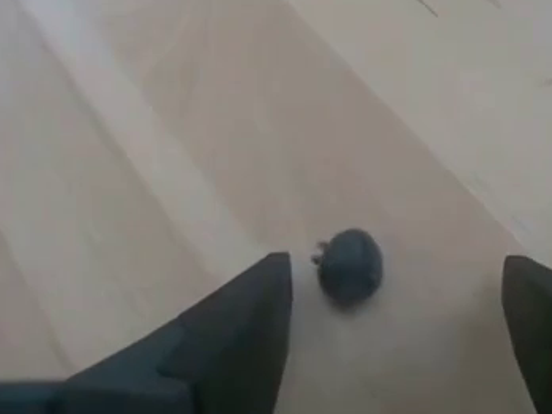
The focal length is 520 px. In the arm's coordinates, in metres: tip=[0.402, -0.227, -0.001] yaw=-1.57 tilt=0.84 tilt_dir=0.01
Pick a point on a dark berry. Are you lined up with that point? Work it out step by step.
Dark berry: pixel (351, 265)
Going straight down, the gripper lands at: (401, 297)
Error right in the image ≈ -0.012 m
Error up in the image ≈ 0.006 m
Image right, in the arm's axes = (cos(yaw), sin(yaw)) = (cos(-1.57), sin(-1.57)) = (0.001, -1.000)
Image up, in the arm's axes = (-sin(yaw), cos(yaw)) = (1.000, 0.001)
Move = error right * image right + error up * image up = -0.012 * (0.001, -1.000) + 0.006 * (1.000, 0.001) = (0.006, 0.012) m
Goal = tip + move = (0.402, -0.227) + (0.006, 0.012) = (0.408, -0.215) m
Length of the move = sqrt(0.006^2 + 0.012^2) = 0.013 m
Lined up (within 0.02 m)? 0.013 < 0.02, so yes
